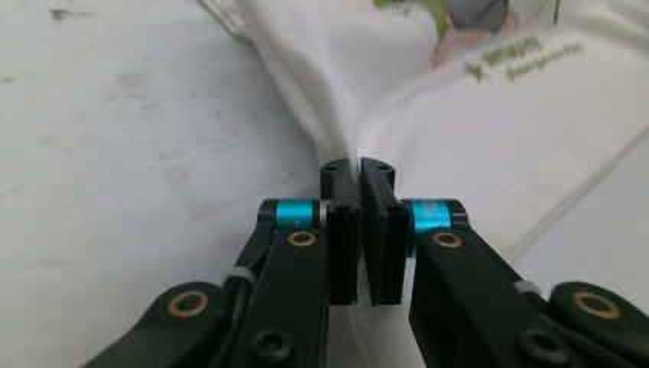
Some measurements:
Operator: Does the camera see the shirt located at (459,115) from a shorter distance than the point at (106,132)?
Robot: no
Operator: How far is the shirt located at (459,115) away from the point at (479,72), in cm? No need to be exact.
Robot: approximately 4 centimeters
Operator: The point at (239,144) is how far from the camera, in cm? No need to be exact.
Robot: approximately 13 centimeters
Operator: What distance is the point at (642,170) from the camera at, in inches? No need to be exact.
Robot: approximately 7 inches
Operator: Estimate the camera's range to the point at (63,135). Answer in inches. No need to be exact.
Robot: approximately 5 inches
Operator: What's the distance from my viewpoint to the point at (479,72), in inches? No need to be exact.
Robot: approximately 7 inches
